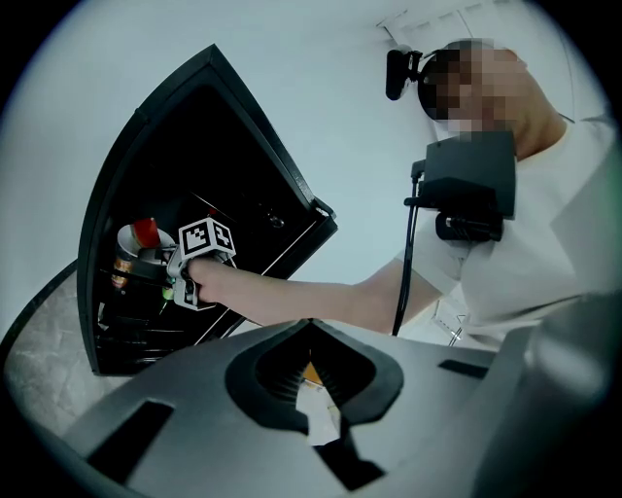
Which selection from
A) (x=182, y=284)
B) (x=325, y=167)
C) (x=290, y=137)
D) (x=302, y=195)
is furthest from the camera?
(x=325, y=167)

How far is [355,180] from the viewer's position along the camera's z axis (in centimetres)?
99.3

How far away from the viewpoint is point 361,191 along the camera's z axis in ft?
3.439

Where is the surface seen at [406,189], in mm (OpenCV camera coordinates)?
(914, -569, 1202)

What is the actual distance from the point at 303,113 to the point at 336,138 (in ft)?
0.860

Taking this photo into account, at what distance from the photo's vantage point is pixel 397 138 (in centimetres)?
94.6

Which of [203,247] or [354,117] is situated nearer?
[203,247]

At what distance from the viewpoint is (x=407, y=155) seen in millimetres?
1047

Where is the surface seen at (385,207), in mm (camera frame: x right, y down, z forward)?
(662, -366, 1202)

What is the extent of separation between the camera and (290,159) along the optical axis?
22.9cm

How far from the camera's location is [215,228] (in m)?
0.236

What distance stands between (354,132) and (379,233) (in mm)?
886

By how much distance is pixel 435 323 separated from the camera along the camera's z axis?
4075 millimetres

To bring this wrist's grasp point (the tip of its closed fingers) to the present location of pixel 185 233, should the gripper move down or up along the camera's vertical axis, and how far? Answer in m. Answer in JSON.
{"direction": "up", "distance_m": 0.079}

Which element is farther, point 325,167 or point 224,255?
point 325,167

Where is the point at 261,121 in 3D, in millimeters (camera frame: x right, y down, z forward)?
(-68, -178, 161)

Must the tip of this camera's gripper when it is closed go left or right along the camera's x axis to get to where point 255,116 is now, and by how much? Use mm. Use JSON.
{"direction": "left", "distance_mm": 83}

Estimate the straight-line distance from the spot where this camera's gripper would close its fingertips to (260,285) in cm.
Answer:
14.1

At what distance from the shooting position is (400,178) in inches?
44.40

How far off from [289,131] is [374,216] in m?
0.926

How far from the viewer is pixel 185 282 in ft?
0.689

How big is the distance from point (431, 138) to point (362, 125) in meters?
0.948

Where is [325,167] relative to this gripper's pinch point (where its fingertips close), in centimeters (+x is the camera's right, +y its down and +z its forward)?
(8.4, -58.1, 77.3)

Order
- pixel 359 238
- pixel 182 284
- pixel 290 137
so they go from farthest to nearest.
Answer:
pixel 359 238, pixel 290 137, pixel 182 284

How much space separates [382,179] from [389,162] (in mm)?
155

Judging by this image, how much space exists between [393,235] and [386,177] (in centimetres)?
60.5
